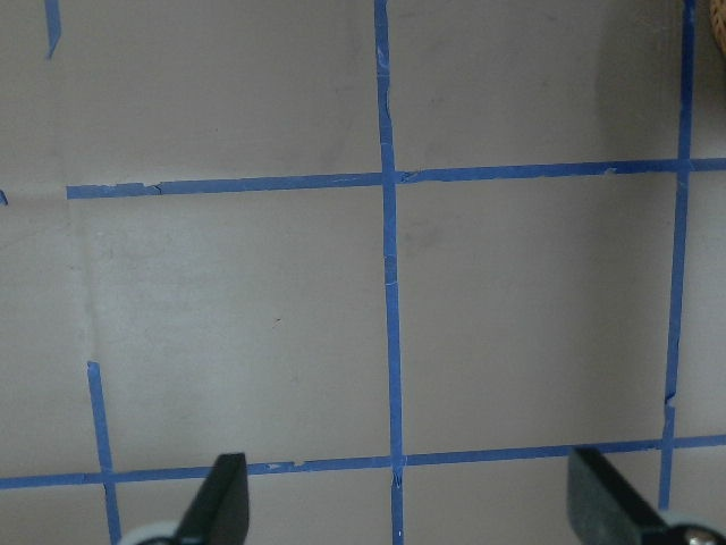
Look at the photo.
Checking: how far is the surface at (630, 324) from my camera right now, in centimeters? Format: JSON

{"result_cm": 44.1}

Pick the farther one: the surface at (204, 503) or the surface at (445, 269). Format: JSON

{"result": "surface at (445, 269)"}

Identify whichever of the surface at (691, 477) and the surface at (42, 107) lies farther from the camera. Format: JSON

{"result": "surface at (691, 477)"}

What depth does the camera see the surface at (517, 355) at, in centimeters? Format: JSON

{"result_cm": 44.2}

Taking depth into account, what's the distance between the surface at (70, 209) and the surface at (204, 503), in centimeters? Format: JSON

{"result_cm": 36.3}

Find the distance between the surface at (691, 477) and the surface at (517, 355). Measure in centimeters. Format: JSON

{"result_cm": 20.0}

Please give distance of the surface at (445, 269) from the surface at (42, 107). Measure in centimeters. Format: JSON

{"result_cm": 33.3}

